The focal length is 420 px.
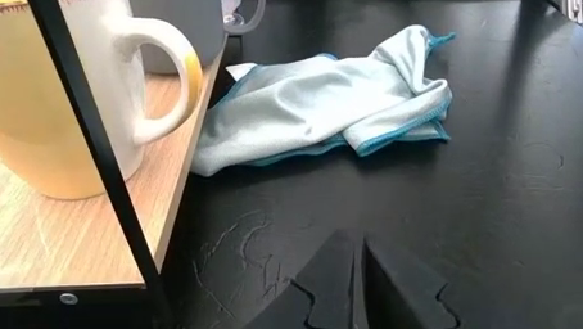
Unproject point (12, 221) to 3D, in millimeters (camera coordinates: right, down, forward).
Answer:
(-140, 29, 217)

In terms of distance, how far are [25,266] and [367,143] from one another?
22.5 centimetres

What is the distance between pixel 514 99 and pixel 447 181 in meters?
0.16

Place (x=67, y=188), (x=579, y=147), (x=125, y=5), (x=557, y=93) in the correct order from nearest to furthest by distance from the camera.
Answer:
(x=125, y=5) < (x=67, y=188) < (x=579, y=147) < (x=557, y=93)

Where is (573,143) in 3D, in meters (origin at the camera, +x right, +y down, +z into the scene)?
(0.235, -0.018, 0.330)

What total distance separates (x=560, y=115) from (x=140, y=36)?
0.36 meters

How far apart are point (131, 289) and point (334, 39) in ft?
1.34

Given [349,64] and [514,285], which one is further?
[349,64]

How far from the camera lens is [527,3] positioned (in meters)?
0.61

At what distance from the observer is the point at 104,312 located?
0.19 meters

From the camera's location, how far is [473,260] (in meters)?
0.24

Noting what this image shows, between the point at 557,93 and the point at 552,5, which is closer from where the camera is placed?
the point at 557,93

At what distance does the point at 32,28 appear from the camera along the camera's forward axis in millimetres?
162

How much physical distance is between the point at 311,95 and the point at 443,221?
0.15 metres

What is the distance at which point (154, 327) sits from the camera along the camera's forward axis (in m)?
0.20

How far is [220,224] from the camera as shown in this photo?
0.27 metres

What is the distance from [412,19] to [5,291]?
536mm

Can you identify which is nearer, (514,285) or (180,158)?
(514,285)

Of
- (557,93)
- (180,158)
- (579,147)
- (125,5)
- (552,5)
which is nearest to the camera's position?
(125,5)

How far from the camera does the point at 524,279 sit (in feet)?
0.75

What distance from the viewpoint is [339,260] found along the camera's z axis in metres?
0.09

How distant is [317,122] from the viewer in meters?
0.33

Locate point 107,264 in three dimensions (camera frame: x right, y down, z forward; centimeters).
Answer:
(-8.4, 4.6, 19.4)
